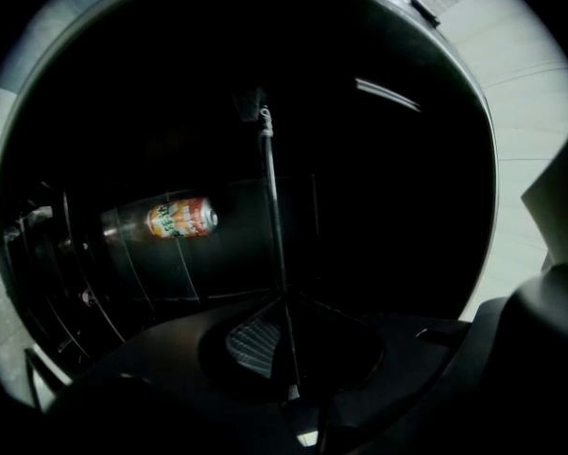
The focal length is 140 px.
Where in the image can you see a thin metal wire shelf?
(270, 211)

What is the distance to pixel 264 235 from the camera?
306 millimetres

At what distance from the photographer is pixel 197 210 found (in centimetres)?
18.6

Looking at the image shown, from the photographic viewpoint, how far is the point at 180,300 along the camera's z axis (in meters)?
0.303

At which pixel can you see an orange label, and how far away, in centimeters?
[179, 218], 18.2 centimeters

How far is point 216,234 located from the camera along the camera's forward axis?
0.949ft
